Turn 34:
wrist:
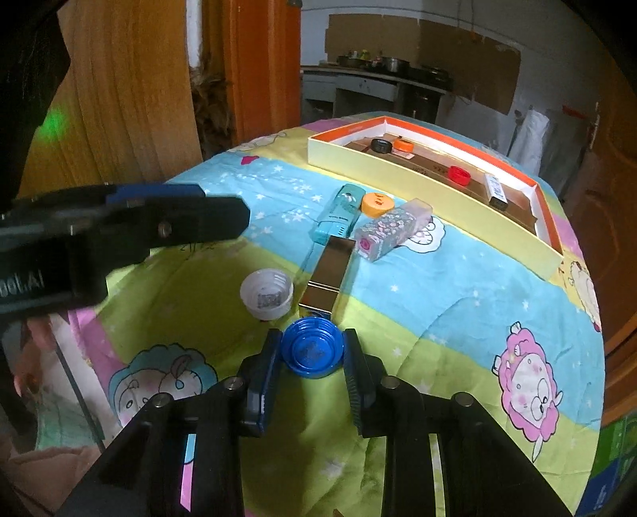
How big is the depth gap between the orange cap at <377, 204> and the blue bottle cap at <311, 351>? 90 millimetres
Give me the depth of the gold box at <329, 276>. 138 millimetres
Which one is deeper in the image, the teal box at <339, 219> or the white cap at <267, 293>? the teal box
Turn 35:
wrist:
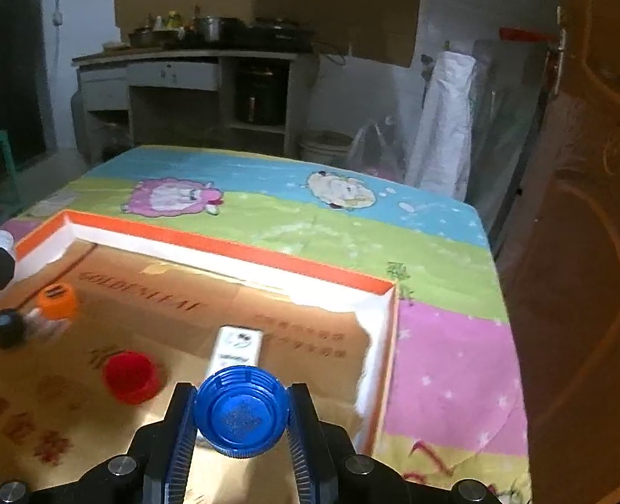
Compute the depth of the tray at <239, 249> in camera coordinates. 273 millimetres
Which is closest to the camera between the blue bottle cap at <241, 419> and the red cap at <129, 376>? the blue bottle cap
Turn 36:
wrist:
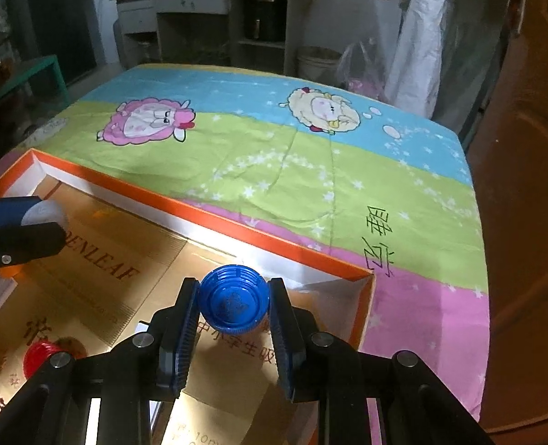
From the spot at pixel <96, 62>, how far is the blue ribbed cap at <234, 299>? 3005 millimetres
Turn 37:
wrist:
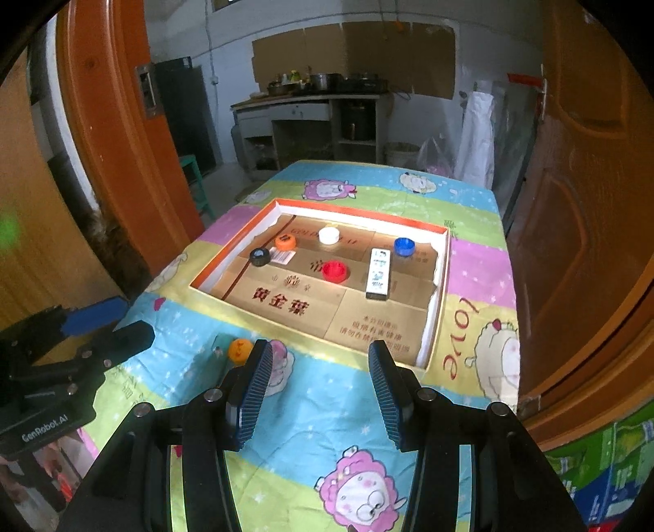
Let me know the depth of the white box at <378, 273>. 305 millimetres
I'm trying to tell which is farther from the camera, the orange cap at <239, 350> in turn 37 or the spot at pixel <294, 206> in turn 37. the spot at pixel <294, 206> in turn 37
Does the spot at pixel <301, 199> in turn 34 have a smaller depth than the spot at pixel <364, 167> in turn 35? yep
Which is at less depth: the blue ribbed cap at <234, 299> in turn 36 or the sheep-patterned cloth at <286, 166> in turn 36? the blue ribbed cap
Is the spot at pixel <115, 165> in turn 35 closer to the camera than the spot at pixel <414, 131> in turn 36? nope
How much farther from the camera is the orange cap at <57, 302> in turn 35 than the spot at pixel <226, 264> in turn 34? 48 millimetres
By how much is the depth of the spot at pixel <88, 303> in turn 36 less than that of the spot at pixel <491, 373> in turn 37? 76 millimetres
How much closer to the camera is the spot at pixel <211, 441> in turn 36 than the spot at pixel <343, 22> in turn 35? 1630 millimetres
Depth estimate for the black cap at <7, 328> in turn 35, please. 186 millimetres
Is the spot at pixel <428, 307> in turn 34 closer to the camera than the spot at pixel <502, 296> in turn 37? yep
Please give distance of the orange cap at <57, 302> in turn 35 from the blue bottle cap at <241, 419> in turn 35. 189 millimetres
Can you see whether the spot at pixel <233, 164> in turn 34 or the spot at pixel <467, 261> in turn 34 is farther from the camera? the spot at pixel <233, 164> in turn 34
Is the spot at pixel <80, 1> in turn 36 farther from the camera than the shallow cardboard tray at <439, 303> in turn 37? yep
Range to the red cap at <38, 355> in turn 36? 100 millimetres
